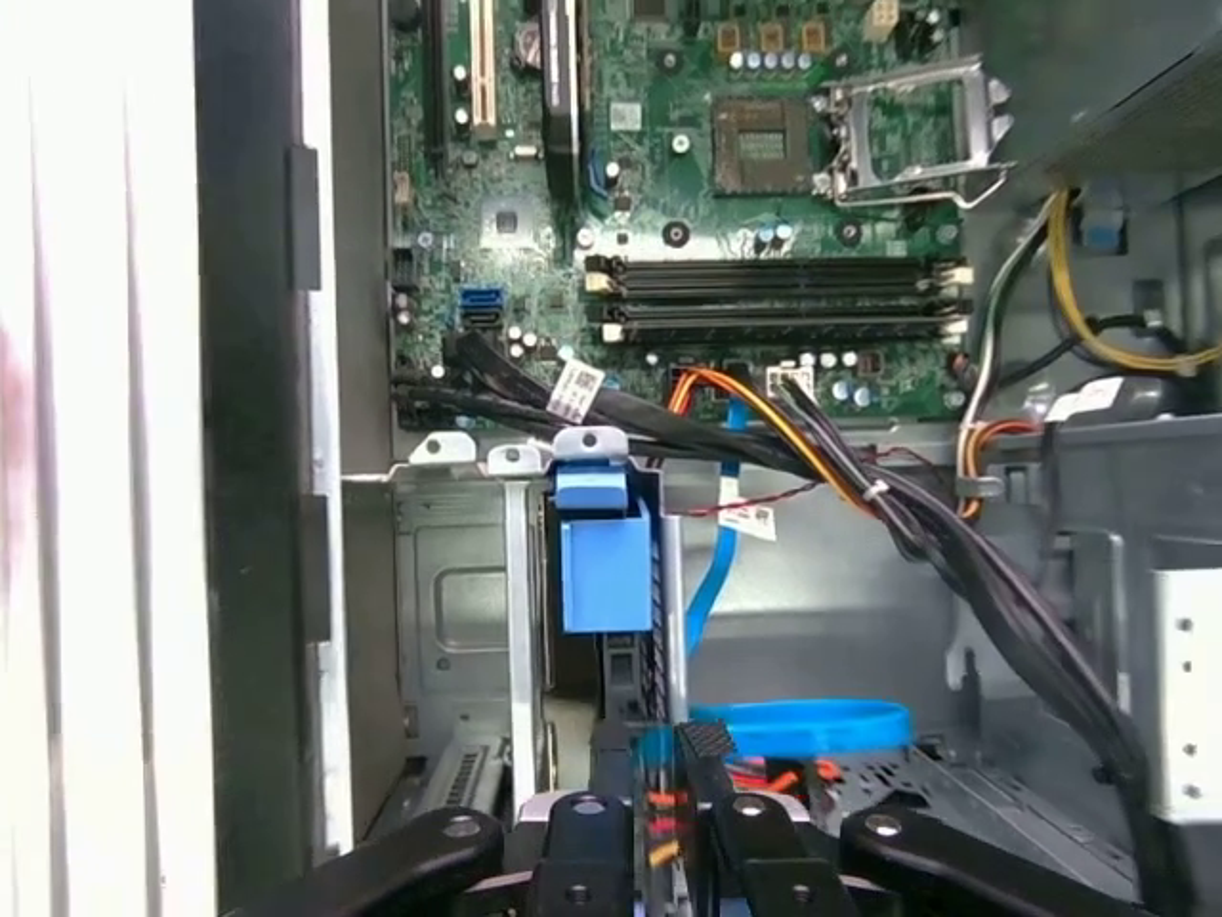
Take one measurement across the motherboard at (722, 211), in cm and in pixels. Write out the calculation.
True size ≈ 24.2 cm
Edge pixels: (392, 211), (959, 211)
Size in pixels = 959 - 392 = 567 px
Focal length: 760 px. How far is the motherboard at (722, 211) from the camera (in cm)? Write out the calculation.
Depth = focal length · true size / size in pixels = 760 · 24.2 / 567 = 32.4 cm
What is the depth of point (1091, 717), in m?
0.211
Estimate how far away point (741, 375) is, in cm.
30.5
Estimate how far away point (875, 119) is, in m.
0.324
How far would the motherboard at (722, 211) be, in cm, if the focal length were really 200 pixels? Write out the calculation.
Depth = focal length · true size / size in pixels = 200 · 24.2 / 567 = 8.5 cm
